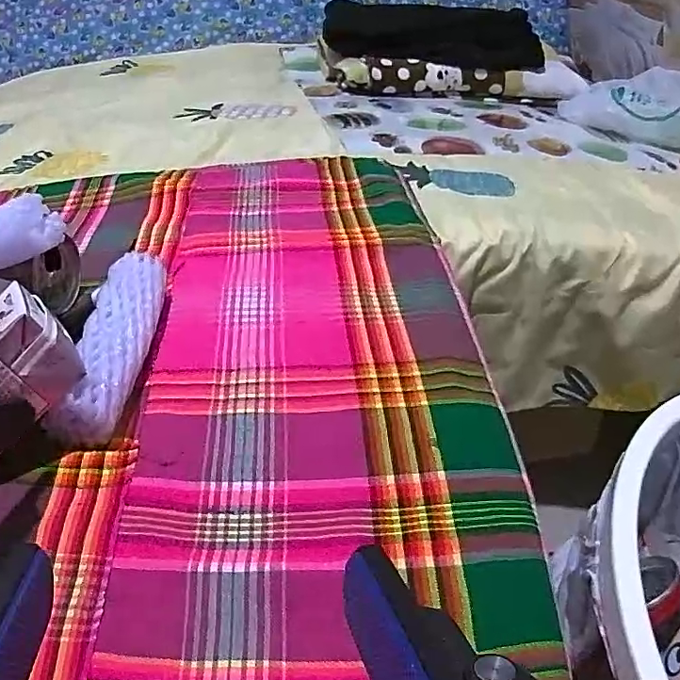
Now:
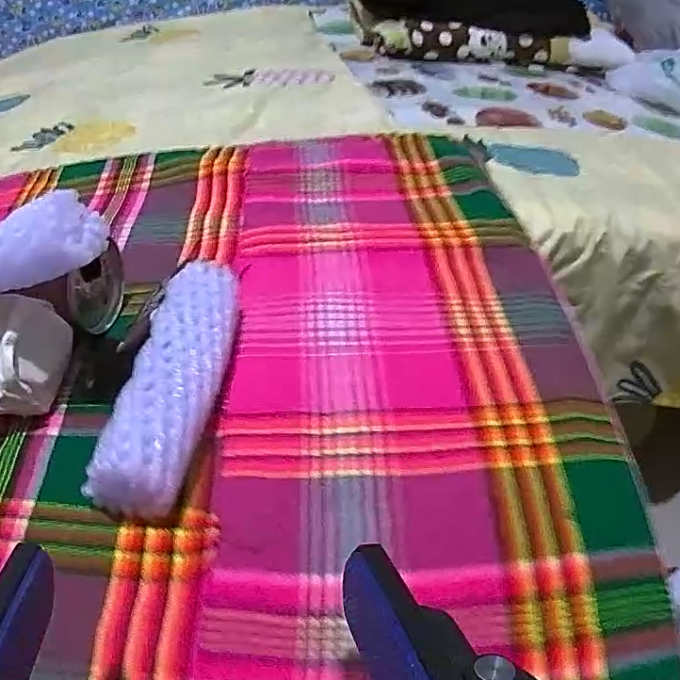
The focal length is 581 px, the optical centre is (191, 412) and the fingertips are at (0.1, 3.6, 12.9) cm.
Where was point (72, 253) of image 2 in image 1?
[35, 241]
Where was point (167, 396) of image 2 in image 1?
[109, 352]
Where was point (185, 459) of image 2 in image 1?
[122, 401]
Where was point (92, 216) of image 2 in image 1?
[54, 216]
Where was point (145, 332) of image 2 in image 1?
[91, 305]
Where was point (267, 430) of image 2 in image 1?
[185, 381]
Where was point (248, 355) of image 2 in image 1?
[174, 328]
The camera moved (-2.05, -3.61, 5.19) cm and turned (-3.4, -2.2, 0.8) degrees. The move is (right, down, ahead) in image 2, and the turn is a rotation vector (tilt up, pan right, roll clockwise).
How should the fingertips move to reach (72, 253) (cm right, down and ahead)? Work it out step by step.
Same point in image 1: (35, 241)
Lens distortion: too large to triangulate
Depth by eye ≈ 19.3 cm
Right of the camera ≈ -4.1 cm
Down from the camera ≈ -5.5 cm
From the fingertips = (right, down, depth) - fingertips = (-4.1, -5.5, 19.3) - (0.1, 3.6, 12.9) = (-4.2, -9.1, 6.4) cm
Would closing now pinch that exact spot? no
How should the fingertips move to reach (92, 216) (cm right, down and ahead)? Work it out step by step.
Same point in image 1: (54, 216)
Lens distortion: too large to triangulate
Depth by eye ≈ 20.0 cm
Right of the camera ≈ -3.6 cm
Down from the camera ≈ -7.1 cm
From the fingertips = (right, down, depth) - fingertips = (-3.6, -7.1, 20.0) - (0.1, 3.6, 12.9) = (-3.7, -10.7, 7.1) cm
Would closing now pinch that exact spot? no
